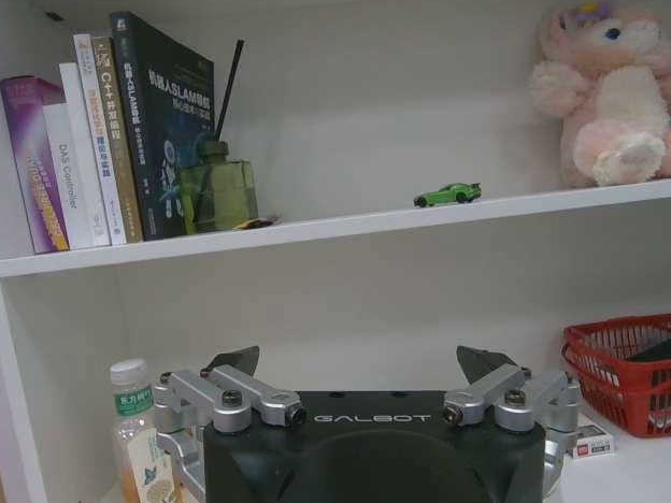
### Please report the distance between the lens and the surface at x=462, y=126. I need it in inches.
26.6 in

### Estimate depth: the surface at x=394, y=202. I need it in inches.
27.0 in

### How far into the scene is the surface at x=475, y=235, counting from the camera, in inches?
27.3 in

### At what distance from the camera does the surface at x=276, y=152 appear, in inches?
26.6 in

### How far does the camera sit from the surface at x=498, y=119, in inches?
26.6 in

